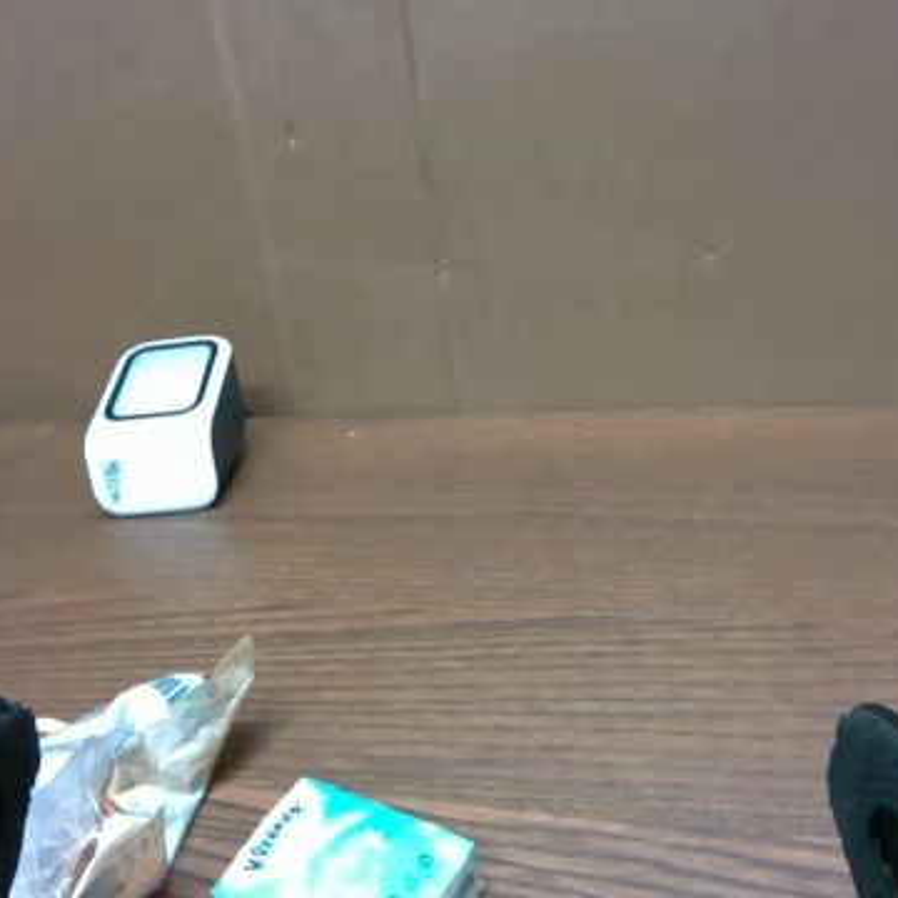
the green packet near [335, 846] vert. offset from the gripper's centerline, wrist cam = 0.159 m down
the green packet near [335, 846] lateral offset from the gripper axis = 0.037 m to the left
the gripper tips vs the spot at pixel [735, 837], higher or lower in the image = higher
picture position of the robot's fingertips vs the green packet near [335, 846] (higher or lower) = higher
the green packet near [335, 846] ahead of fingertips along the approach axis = 0.114 m
